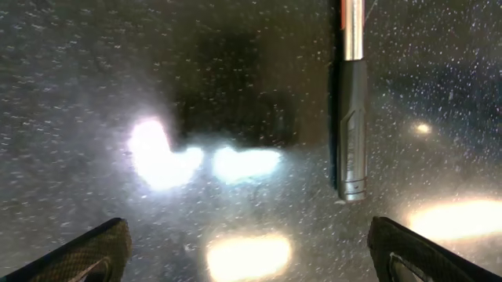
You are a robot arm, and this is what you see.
Tell me how much farther the gripper must advance to line up with the hammer at (x=351, y=117). [mm] Just the number. 50
From the wrist camera, does the hammer at (x=351, y=117) show up left or right of the gripper? right
Determine the vertical component, in the gripper camera image, of the hammer at (x=351, y=117)'s offset from the gripper's pointing line. [mm] Just the number. Count down as positive. -23
